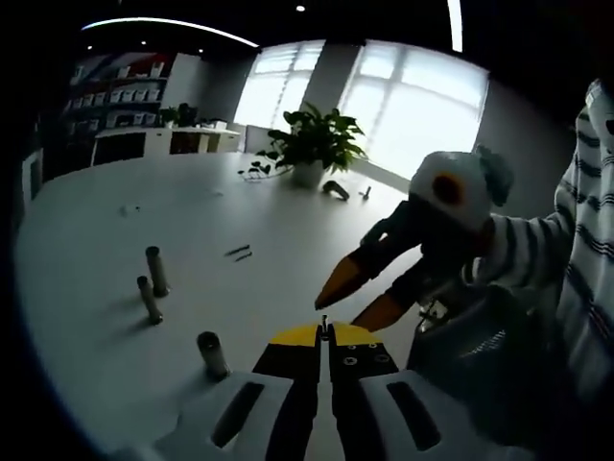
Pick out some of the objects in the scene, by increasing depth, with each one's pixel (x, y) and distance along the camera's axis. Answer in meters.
1. metal cylinder: [208, 344], 0.122 m
2. metal cylinder: [160, 289], 0.192 m
3. green potted plant: [316, 143], 0.765 m
4. green potted plant: [169, 115], 1.947 m
5. green potted plant: [186, 114], 2.421 m
6. white cabinet: [226, 142], 2.693 m

